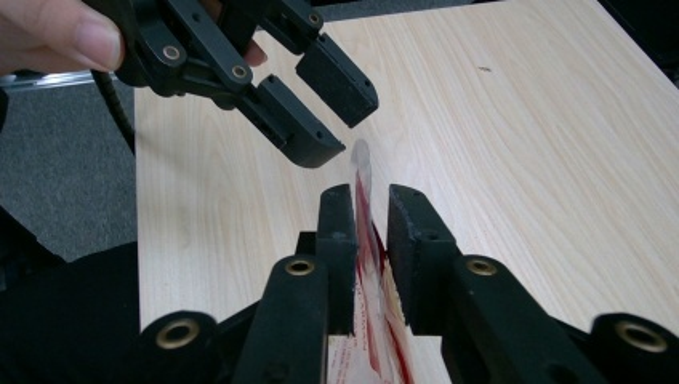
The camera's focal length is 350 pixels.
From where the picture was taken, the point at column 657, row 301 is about 0.288 m away.
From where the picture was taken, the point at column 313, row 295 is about 0.062 m away.
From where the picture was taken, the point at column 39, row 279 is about 0.338 m away.
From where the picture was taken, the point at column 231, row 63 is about 0.123 m away.
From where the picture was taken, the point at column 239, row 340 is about 0.062 m away.
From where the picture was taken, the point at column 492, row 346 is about 0.053 m away.
